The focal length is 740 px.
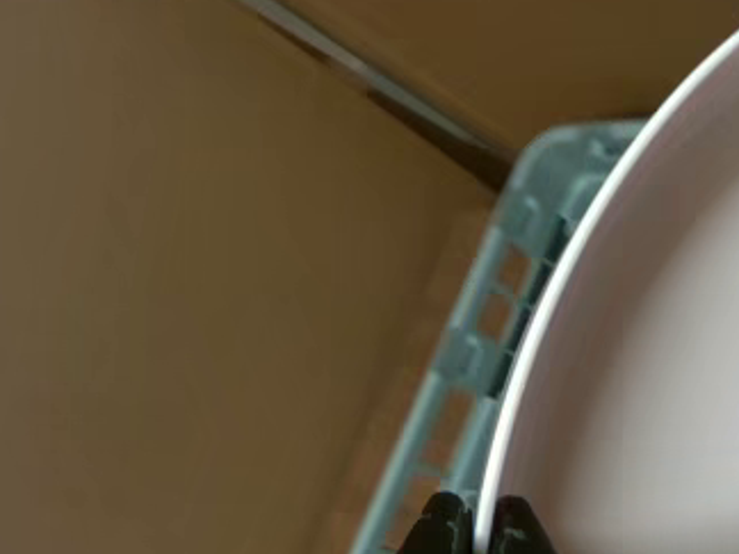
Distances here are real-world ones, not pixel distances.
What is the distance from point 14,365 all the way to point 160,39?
24.4cm

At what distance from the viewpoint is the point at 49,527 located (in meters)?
0.55

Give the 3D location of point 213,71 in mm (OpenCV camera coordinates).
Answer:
(-114, -154, 574)

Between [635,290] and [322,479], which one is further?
[322,479]

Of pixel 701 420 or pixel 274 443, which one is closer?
pixel 701 420

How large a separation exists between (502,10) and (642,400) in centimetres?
34.0

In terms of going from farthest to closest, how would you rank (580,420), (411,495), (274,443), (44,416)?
1. (274,443)
2. (44,416)
3. (411,495)
4. (580,420)

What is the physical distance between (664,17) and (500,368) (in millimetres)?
228

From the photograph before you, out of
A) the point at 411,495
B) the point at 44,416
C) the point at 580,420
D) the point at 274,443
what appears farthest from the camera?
the point at 274,443

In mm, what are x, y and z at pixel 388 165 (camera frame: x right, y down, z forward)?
(19, -99, 661)

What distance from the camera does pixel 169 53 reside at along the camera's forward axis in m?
0.56

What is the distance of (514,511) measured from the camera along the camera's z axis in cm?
8.5

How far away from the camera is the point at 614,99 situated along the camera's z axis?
431 mm

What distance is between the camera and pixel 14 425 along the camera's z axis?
20.79 inches

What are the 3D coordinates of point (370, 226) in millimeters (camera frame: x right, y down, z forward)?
(3, -44, 656)

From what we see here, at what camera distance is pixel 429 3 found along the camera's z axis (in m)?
0.44

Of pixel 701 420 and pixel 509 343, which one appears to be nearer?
pixel 701 420

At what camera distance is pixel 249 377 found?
61.0 cm

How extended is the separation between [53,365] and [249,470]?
0.17m

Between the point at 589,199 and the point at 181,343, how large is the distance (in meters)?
0.32

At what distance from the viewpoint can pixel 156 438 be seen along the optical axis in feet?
1.89

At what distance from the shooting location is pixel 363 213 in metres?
0.65

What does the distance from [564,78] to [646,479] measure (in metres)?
0.38
